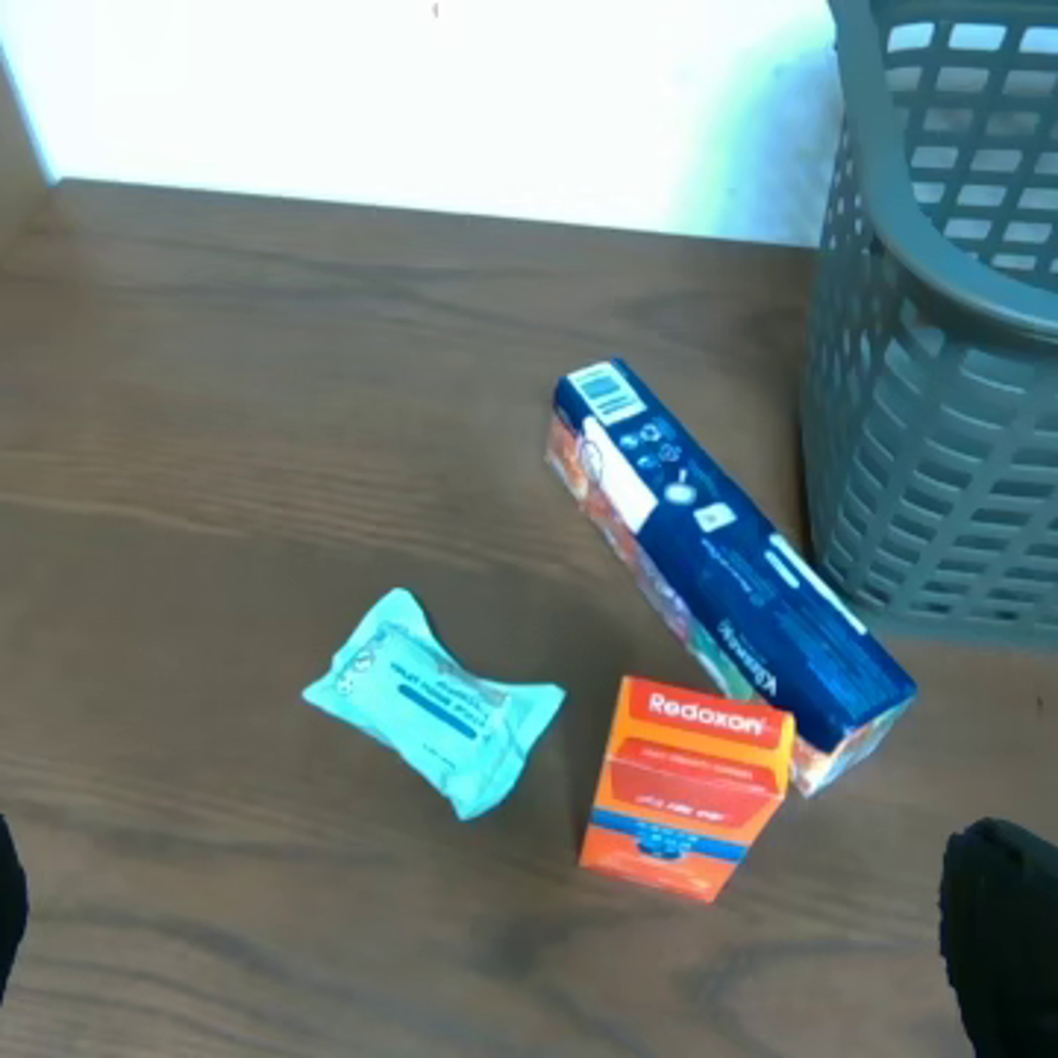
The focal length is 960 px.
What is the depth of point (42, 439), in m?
0.66
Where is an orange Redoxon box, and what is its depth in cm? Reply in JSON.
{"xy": [695, 774], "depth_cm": 36.5}
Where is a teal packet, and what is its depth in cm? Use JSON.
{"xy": [459, 721], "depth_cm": 48.7}
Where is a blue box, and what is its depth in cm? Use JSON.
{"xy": [786, 650], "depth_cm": 47.0}
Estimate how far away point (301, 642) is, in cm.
56.1
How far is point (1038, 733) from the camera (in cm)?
51.7
